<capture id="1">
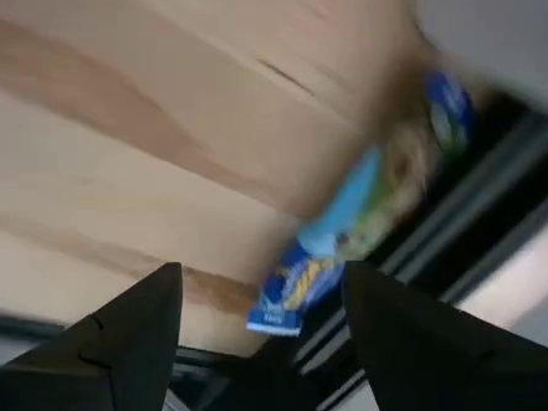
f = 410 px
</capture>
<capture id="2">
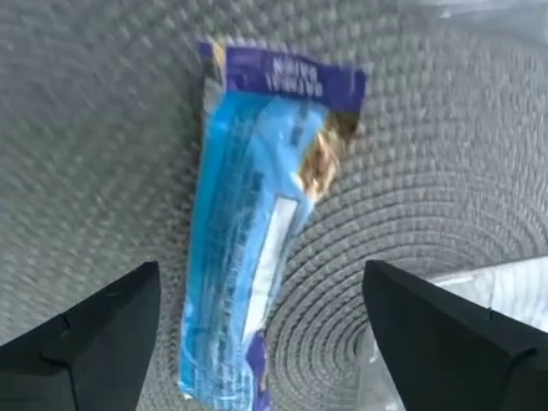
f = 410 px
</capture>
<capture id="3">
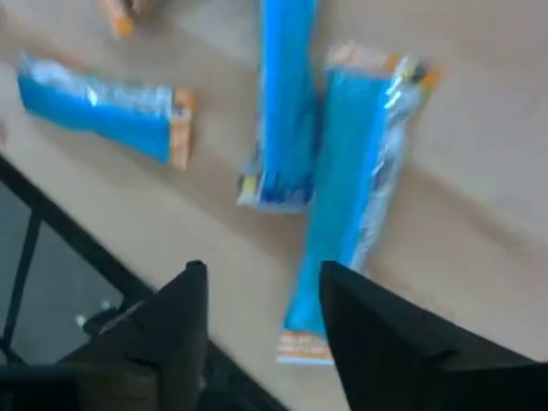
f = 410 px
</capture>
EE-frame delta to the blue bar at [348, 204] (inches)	1.3 right, then 0.2 up, then 2.0 forward
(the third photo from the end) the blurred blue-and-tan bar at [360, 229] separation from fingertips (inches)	3.7
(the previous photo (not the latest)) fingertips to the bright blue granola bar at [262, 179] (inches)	1.1
